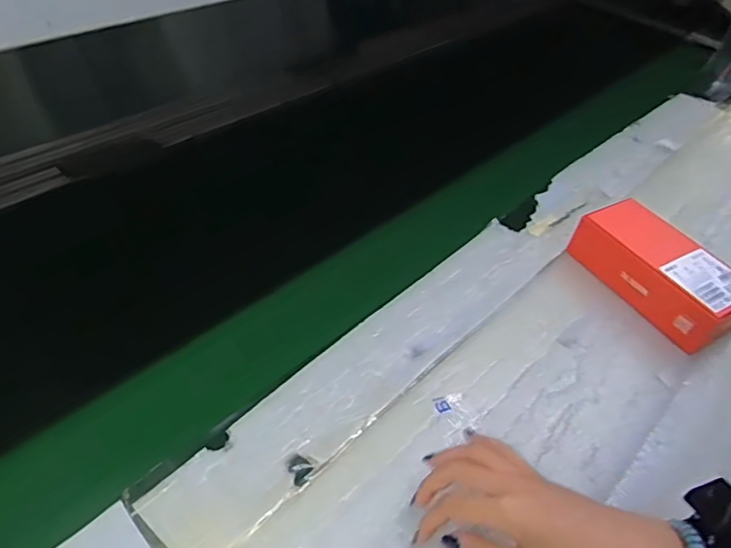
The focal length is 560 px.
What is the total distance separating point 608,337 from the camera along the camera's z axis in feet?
2.062

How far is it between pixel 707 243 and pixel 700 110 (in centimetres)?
44.8

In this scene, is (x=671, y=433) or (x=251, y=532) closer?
(x=251, y=532)

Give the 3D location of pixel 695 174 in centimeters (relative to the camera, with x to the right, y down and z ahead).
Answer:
(57.0, -17.2, 98.8)

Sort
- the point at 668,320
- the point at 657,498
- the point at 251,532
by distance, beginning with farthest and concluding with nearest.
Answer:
the point at 668,320
the point at 657,498
the point at 251,532

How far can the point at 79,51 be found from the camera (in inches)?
49.20

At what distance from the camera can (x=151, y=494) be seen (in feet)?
1.417

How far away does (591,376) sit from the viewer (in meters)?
0.584

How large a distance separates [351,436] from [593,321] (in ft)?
1.055

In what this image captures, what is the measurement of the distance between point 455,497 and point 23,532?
1.036 feet

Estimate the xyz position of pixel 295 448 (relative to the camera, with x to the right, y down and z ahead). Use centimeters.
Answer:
(-5.9, 14.9, 47.6)

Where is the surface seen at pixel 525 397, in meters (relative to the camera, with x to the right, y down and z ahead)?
(0.157, 0.122, 0.556)

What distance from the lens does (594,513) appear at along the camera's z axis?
383mm

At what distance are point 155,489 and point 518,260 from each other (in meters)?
0.484

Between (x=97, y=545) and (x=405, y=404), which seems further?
(x=405, y=404)

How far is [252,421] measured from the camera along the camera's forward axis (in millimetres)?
486

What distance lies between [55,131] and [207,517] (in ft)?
3.860

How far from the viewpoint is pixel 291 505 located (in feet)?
1.445

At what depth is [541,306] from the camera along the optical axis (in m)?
0.634

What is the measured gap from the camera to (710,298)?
2.039ft

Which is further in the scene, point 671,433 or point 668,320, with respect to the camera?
point 668,320

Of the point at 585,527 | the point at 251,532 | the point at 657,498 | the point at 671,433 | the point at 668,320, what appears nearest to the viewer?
the point at 585,527

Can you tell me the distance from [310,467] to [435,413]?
0.421 feet
